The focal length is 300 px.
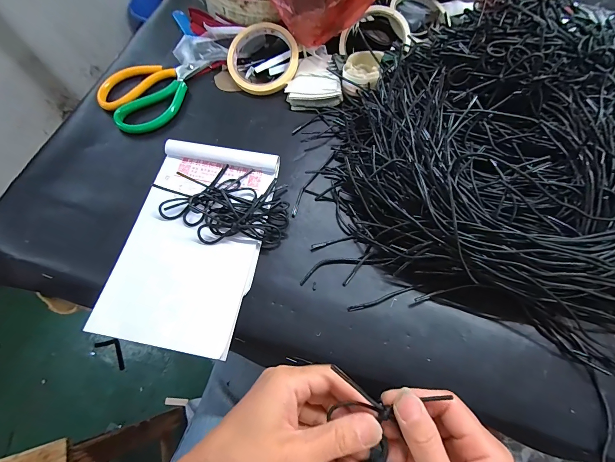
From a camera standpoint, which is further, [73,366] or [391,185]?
[73,366]

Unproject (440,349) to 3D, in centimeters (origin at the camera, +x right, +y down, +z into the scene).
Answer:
(12.4, 11.0, 28.3)

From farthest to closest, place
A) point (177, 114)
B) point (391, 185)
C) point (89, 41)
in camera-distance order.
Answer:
1. point (89, 41)
2. point (177, 114)
3. point (391, 185)

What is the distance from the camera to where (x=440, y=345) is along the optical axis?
0.929 ft

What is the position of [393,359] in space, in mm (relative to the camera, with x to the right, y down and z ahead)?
(80, 118, 281)

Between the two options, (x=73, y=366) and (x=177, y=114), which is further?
(x=73, y=366)

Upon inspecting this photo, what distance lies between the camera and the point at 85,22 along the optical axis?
3.841ft

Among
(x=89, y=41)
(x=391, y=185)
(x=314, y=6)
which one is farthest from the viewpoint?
(x=89, y=41)

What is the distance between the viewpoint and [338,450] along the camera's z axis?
183 millimetres

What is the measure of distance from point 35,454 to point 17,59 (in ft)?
3.63

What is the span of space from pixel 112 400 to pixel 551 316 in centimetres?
110.3

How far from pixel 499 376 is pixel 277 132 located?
13.77 inches

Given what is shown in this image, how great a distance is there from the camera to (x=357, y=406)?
21.0 centimetres

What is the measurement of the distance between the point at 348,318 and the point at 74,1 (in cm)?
151.7

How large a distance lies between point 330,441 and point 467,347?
170 mm

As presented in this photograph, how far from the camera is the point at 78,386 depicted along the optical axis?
91.8cm

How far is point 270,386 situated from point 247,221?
160 mm

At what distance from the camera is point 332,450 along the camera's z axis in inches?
7.19

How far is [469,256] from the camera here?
0.897 ft

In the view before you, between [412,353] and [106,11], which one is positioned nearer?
[412,353]

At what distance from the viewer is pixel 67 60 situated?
115.6 cm

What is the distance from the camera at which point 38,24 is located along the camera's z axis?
1.02 metres

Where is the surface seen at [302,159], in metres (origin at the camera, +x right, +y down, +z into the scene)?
(-0.006, -0.088, 0.371)
